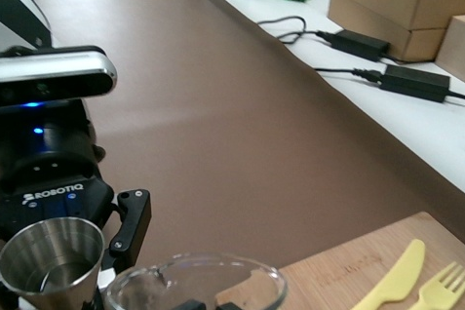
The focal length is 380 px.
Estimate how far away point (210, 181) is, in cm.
44.3
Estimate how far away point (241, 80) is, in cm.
64.6
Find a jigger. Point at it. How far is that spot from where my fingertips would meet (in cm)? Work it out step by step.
Where the fingertips would meet: pixel (215, 309), depth ~ 16.4 cm
Jigger: pixel (51, 262), depth ~ 19.6 cm
Forward = object depth - fingertip depth = 19.6 - 16.4 = 3.2 cm
Right of the fingertips ~ -8.8 cm
Down from the fingertips ~ -1.2 cm
Straight-line distance = sqrt(forward**2 + right**2 + down**2) = sqrt(3.2**2 + (-8.8)**2 + (-1.2)**2) = 9.4 cm
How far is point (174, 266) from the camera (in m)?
0.150
